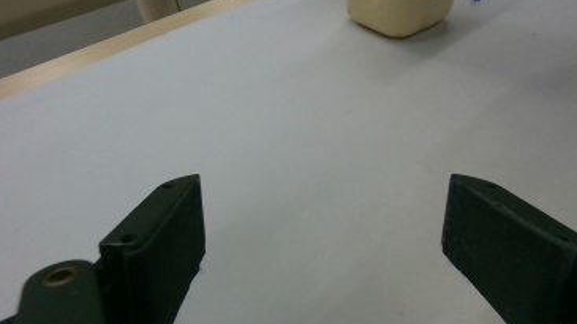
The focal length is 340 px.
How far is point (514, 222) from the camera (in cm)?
7.4
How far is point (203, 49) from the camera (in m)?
0.345
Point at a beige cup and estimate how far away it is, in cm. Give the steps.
Pixel: (397, 8)
Endpoints: (348, 9), (449, 9)
Span in pixels = 449 − 348 = 101 px
True span ≈ 9.6 cm
Depth = focal length × true span / span in pixels = 340 × 9.6 / 101 = 32.3 cm
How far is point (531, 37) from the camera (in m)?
0.314
